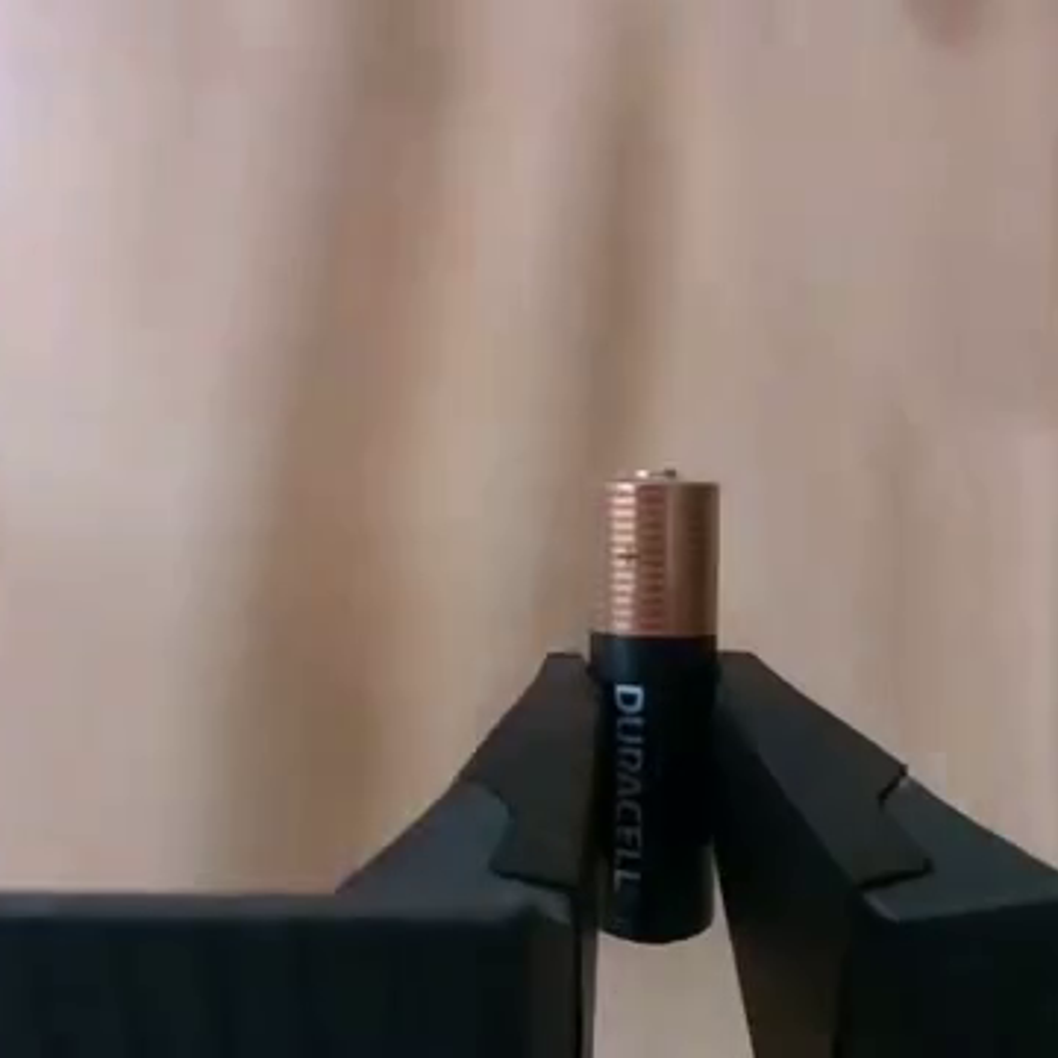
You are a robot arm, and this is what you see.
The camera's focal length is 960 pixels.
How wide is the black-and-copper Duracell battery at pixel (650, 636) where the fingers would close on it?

1.1 centimeters

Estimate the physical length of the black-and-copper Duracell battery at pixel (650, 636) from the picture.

4.6 centimeters

